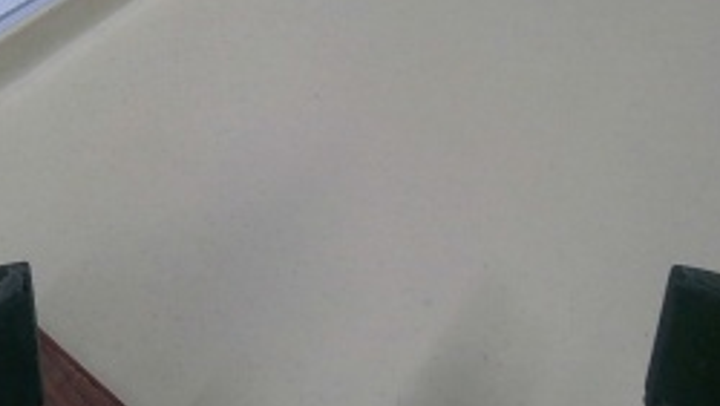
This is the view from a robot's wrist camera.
If you measured straight from pixel (136, 67) to pixel (571, 168) with a ruler, what would you get?
a) 3.7 cm b) 13.1 cm c) 7.0 cm d) 24.5 cm
Answer: b
How do pixel (361, 315) and pixel (600, 177) compare, which is closer to the camera?
a) pixel (600, 177) b) pixel (361, 315)
Answer: b
distance camera pixel (571, 168)
a) 32.6 cm b) 19.0 cm c) 11.1 cm d) 6.5 cm
Answer: b
Which of the two, pixel (499, 303) or pixel (542, 159), is further from the camera?
a) pixel (499, 303) b) pixel (542, 159)
Answer: b
how far away is pixel (600, 177) from pixel (499, 303)
a) 5.8 cm b) 10.2 cm
Answer: a
